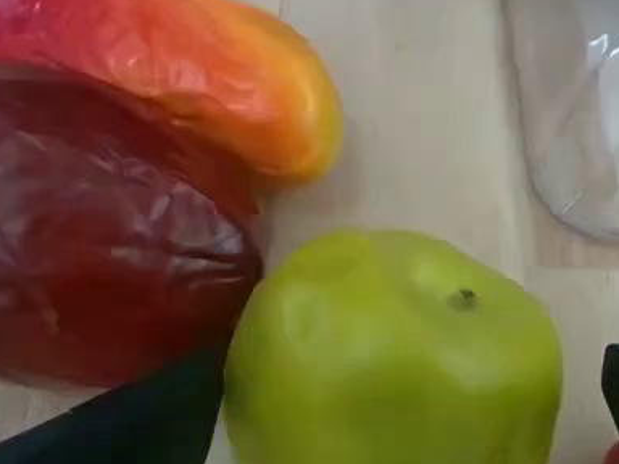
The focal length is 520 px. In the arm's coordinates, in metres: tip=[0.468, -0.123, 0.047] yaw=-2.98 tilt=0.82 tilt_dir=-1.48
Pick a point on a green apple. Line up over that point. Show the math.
Green apple: pixel (394, 384)
Spot straight below the gripper: (420, 368)
Offset right in the image ≈ -0.007 m
Offset up in the image ≈ -0.008 m
Image right, in the arm's axes = (cos(yaw), sin(yaw)) = (cos(-2.98), sin(-2.98)) = (-0.987, -0.161)
Image up, in the arm's axes = (-sin(yaw), cos(yaw)) = (0.161, -0.987)
Move = offset right · image right + offset up · image up = -0.007 · (-0.987, -0.161) + (-0.008) · (0.161, -0.987) = (0.006, 0.009) m
New position = tip + move = (0.468, -0.123) + (0.006, 0.009) = (0.474, -0.114) m
Distance to move = √(0.006² + 0.009²) = 0.011 m
Lined up already (within 0.02 m)? 0.011 < 0.02, so yes
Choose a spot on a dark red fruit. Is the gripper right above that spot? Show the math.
Dark red fruit: pixel (45, 232)
Spot straight below the gripper: (420, 368)
Offset right in the image ≈ -0.075 m
Offset up in the image ≈ 0.021 m
Image right, in the arm's axes = (cos(yaw), sin(yaw)) = (cos(-2.98), sin(-2.98)) = (-0.987, -0.161)
Image up, in the arm's axes = (-sin(yaw), cos(yaw)) = (0.161, -0.987)
Move = offset right · image right + offset up · image up = -0.075 · (-0.987, -0.161) + 0.021 · (0.161, -0.987) = (0.077, -0.009) m
New position = tip + move = (0.468, -0.123) + (0.077, -0.009) = (0.545, -0.132) m
Distance to move = √(0.077² + (-0.009)²) = 0.078 m
Lined up (within 0.02 m)? 0.078 ≥ 0.02, so no
